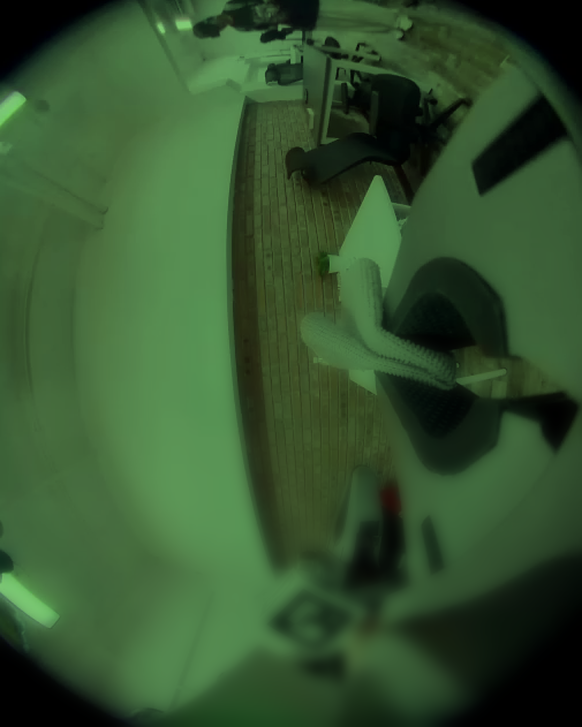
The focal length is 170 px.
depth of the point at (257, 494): 118.8 cm
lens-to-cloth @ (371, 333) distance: 8.3 cm
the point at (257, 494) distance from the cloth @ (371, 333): 156.6 cm
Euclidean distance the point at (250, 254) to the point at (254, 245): 6.2 cm
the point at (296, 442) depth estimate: 112.4 cm
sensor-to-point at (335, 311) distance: 102.2 cm
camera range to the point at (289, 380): 108.0 cm
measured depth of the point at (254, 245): 99.8 cm
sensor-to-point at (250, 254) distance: 100.5 cm
